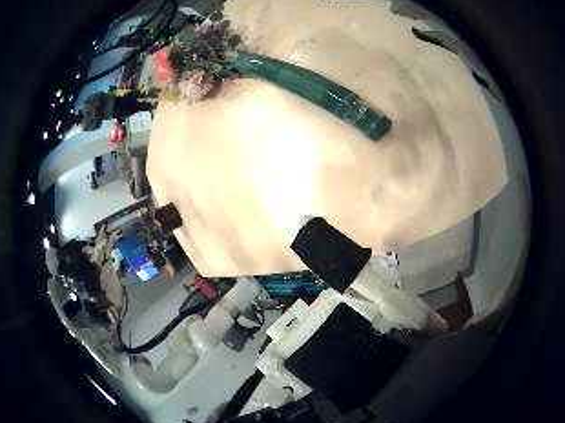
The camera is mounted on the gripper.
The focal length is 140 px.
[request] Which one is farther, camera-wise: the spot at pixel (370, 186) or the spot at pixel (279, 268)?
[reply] the spot at pixel (279, 268)
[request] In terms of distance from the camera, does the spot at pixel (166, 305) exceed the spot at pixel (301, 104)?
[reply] yes
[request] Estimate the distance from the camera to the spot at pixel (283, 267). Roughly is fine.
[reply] around 32 centimetres
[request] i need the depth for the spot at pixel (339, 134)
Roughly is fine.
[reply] around 17 centimetres
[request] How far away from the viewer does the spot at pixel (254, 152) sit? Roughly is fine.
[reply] around 24 centimetres
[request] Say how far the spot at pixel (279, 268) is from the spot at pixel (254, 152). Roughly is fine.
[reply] around 27 centimetres
